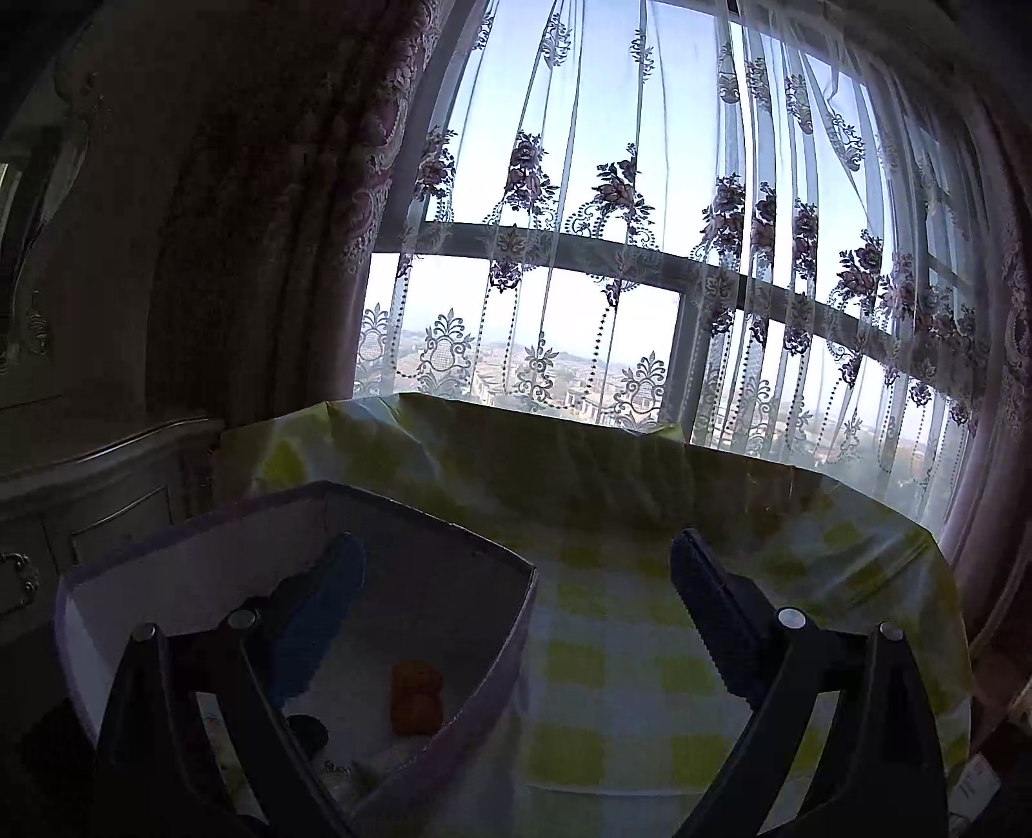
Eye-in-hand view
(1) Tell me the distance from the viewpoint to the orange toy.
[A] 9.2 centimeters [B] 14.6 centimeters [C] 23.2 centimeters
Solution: [C]
